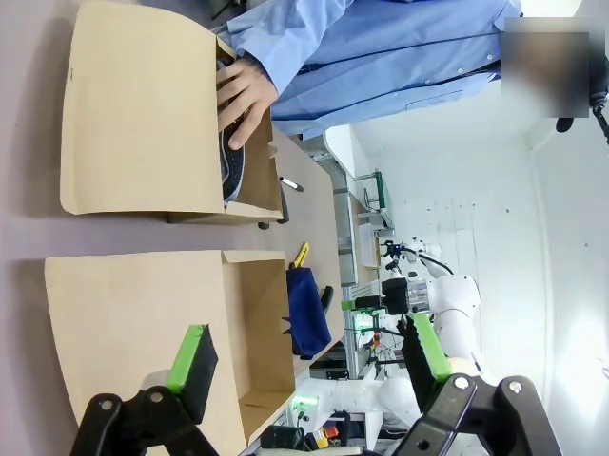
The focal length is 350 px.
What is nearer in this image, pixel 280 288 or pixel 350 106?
pixel 280 288

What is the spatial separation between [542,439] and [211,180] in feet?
1.19

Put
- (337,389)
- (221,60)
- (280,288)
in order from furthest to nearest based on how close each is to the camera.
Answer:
(337,389), (280,288), (221,60)

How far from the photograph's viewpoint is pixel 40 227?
238 millimetres

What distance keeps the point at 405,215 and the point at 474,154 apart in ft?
3.16

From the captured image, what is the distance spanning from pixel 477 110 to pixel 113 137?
3100mm

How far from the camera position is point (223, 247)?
0.53m

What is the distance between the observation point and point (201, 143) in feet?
1.18

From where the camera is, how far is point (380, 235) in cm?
277.0

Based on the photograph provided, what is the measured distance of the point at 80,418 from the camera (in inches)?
7.76

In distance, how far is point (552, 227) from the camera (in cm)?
274.1

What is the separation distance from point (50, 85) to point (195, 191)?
0.19 metres

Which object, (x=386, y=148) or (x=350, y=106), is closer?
(x=350, y=106)

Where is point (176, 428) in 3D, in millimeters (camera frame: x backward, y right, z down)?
(-78, -34, 53)

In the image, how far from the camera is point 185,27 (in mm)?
339

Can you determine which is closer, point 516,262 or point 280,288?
point 280,288

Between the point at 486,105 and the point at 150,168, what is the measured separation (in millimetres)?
3039

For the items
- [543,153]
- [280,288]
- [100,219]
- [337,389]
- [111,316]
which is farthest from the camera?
[543,153]

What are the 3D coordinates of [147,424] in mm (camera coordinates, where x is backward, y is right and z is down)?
(-83, -46, 56)

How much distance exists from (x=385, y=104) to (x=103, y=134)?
0.60 m

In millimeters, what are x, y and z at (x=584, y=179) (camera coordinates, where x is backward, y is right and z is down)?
(-2196, 2360, -456)

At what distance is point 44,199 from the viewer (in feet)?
0.80

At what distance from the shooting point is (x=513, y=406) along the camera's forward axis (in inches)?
2.98
